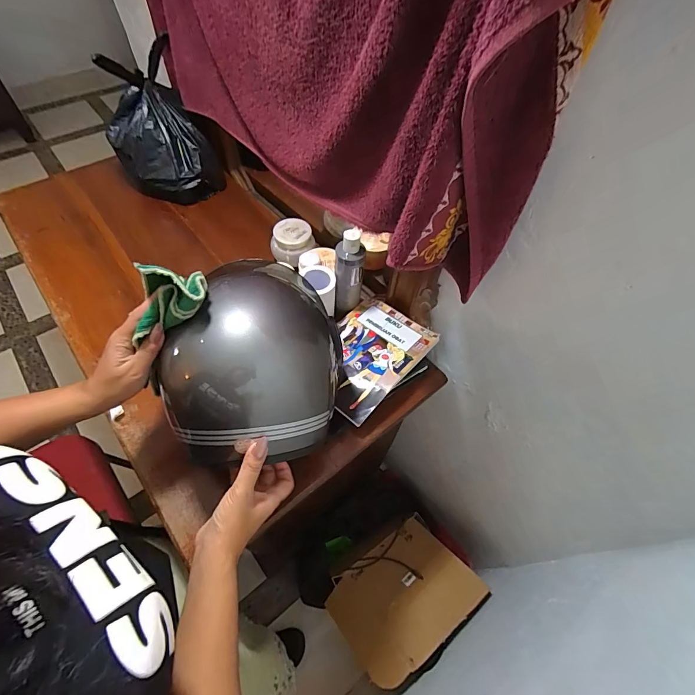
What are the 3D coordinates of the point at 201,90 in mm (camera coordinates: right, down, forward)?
(-301, -530, 768)

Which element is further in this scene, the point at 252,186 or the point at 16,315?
the point at 16,315

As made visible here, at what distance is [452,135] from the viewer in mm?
349

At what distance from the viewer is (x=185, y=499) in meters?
0.51

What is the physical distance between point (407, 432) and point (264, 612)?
0.71 metres

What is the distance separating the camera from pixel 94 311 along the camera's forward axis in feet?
2.25

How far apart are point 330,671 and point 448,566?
2.753ft

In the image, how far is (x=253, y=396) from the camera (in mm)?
433

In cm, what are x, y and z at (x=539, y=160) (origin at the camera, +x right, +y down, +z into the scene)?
(18.2, -17.7, 36.4)

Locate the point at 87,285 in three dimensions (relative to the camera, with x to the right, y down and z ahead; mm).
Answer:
(-498, -117, 694)

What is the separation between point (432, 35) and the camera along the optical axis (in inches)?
14.33

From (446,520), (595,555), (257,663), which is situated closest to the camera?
(257,663)

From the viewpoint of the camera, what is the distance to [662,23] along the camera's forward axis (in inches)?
11.25

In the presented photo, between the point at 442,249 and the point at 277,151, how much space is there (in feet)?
1.24

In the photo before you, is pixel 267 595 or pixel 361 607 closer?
pixel 361 607

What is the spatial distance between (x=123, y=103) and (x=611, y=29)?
909 mm

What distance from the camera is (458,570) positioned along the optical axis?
91.9 centimetres

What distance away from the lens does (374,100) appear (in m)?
0.44

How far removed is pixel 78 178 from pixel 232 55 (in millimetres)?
520

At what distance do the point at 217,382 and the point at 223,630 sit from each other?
0.24 m

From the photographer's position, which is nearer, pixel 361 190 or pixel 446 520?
pixel 361 190

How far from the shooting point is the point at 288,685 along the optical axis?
71.8 cm

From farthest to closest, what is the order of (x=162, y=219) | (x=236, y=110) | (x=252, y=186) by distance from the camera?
(x=252, y=186) > (x=162, y=219) > (x=236, y=110)
